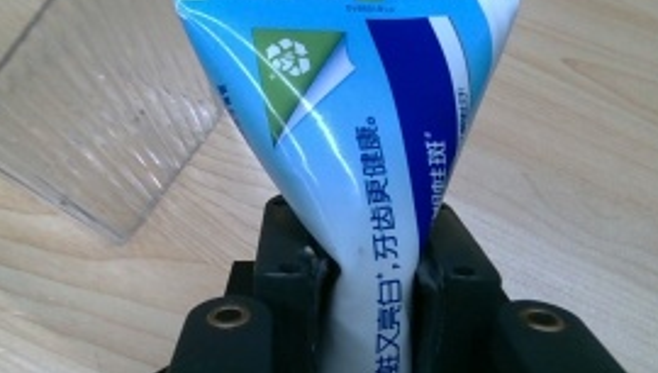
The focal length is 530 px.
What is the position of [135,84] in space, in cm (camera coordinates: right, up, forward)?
(-6.2, 3.3, 16.9)

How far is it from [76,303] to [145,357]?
0.121ft

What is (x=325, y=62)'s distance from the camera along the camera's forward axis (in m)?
0.080

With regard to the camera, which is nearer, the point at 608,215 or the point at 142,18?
the point at 142,18

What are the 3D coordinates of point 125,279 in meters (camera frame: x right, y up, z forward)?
(-0.083, -0.038, 0.210)

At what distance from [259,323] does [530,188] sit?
178 mm

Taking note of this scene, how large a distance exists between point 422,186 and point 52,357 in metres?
0.181

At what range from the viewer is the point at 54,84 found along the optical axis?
0.451 ft

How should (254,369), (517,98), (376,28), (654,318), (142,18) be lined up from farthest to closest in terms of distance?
(517,98), (654,318), (142,18), (376,28), (254,369)

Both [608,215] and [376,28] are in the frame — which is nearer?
[376,28]

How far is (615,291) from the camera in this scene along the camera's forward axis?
0.203 metres

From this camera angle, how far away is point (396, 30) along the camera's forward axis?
8.2 centimetres

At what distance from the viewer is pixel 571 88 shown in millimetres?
240

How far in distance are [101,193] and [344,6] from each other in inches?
5.27

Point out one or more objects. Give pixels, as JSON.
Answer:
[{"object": "clear plastic box", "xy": [98, 108]}]

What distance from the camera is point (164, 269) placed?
0.211m

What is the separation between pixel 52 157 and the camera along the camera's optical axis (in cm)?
15.1

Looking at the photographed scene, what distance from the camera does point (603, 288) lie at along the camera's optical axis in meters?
0.204
